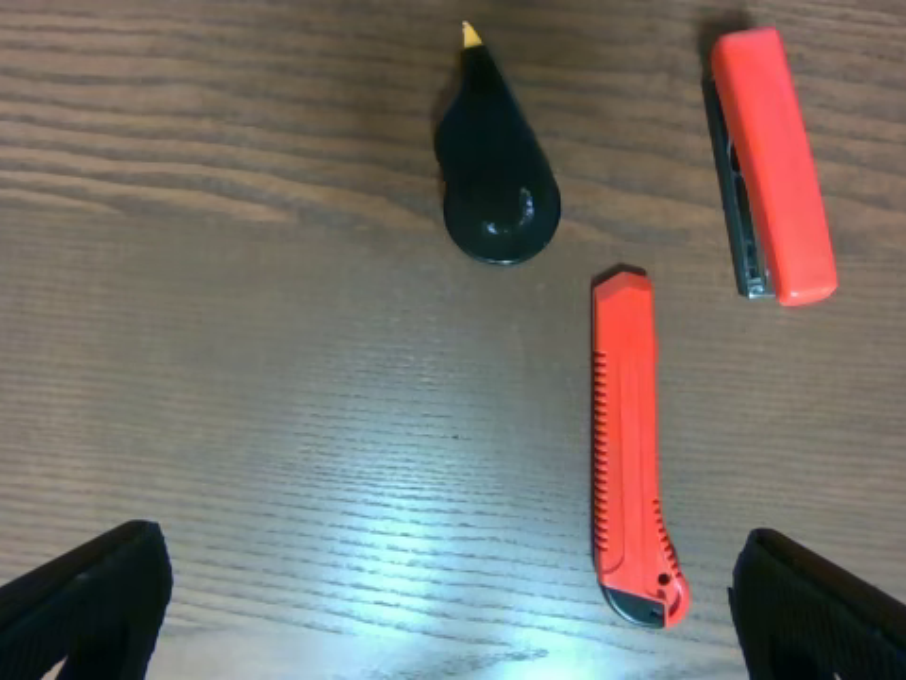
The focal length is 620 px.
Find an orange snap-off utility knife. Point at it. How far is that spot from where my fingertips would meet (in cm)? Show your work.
Where the fingertips would meet: pixel (441, 558), depth ≈ 9.5 cm
Orange snap-off utility knife: pixel (642, 578), depth ≈ 25.3 cm
Forward = object depth − fingertip depth = 25.3 − 9.5 = 15.8 cm
Right of the fingertips ≈ 8.2 cm
Down from the fingertips ≈ 6.5 cm
Total distance = √(forward² + right² + down²) = √(15.8² + 8.2² + 6.5²) = 19.0 cm
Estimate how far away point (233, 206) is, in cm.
26.2
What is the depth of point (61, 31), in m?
0.259
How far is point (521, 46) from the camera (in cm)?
25.4
